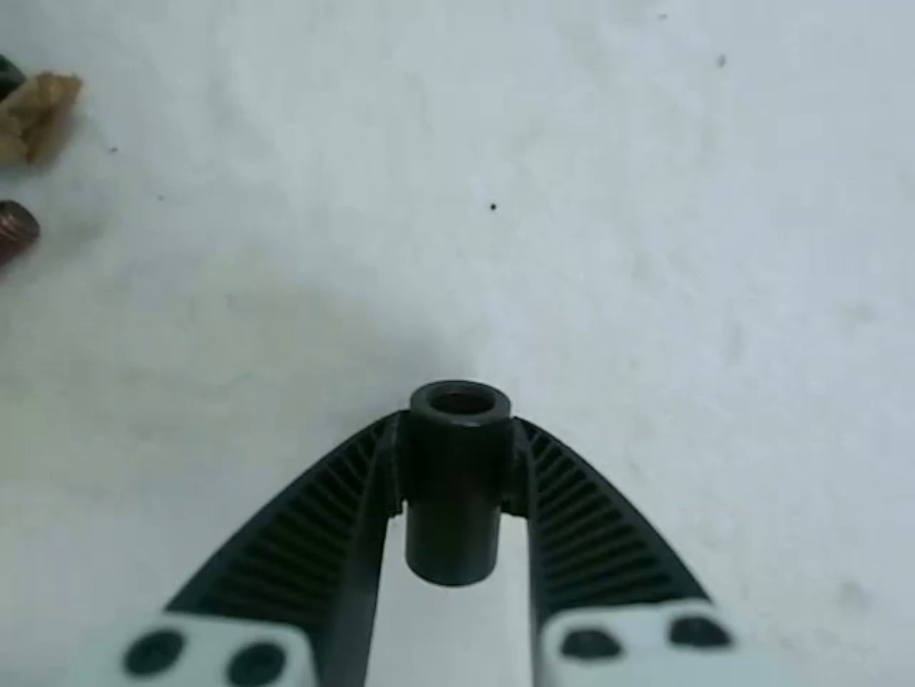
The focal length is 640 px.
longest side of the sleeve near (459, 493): 0.040 metres.
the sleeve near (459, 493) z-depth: 0.119 metres.
